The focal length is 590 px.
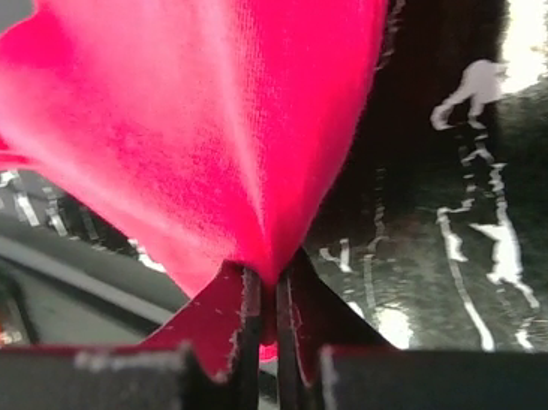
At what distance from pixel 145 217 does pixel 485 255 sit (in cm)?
8.5

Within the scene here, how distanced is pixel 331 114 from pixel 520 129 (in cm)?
3.9

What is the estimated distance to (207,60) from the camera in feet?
0.451

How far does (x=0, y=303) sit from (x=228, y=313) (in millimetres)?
371

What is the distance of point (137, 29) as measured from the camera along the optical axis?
0.161 metres

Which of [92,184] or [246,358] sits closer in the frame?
[246,358]

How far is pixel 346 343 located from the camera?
0.082 m

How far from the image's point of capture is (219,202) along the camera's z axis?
13.5 centimetres

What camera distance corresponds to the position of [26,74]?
0.186m

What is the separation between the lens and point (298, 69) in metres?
0.123

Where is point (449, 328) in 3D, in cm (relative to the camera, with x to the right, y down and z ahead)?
(4.5, 3.2, 15.3)

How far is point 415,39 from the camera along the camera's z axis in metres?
0.127

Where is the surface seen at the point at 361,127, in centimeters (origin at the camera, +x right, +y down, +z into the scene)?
(2.2, -2.0, 14.7)

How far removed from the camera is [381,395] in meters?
0.033

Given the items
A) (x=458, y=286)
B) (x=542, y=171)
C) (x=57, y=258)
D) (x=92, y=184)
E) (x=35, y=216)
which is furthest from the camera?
(x=57, y=258)

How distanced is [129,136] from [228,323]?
0.087 meters

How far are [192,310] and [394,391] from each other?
6.6 centimetres

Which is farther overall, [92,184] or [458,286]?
[92,184]

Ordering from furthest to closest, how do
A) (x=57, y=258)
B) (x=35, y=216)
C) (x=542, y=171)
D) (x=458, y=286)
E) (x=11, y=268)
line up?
(x=11, y=268) → (x=57, y=258) → (x=35, y=216) → (x=458, y=286) → (x=542, y=171)

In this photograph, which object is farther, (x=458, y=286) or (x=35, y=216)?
(x=35, y=216)

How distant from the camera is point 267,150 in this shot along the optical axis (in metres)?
0.125

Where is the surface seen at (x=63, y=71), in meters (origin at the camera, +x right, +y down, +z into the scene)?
(-0.066, -0.042, 0.181)
